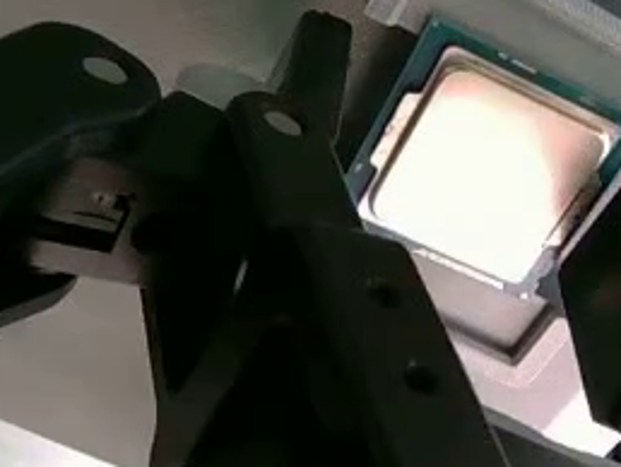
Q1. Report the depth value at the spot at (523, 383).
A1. 167mm

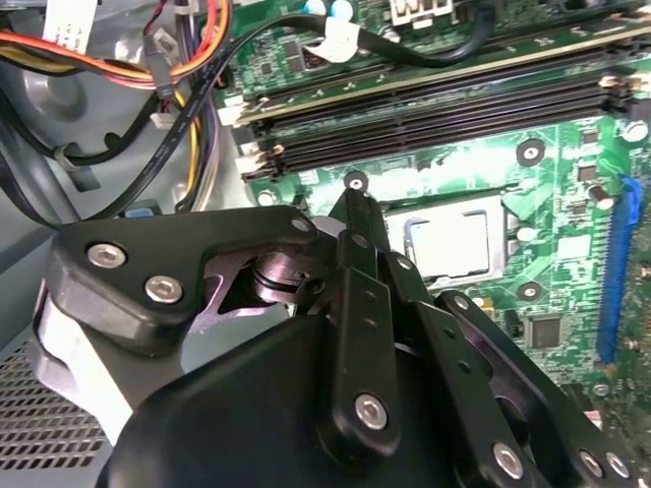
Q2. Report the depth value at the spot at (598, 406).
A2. 232mm

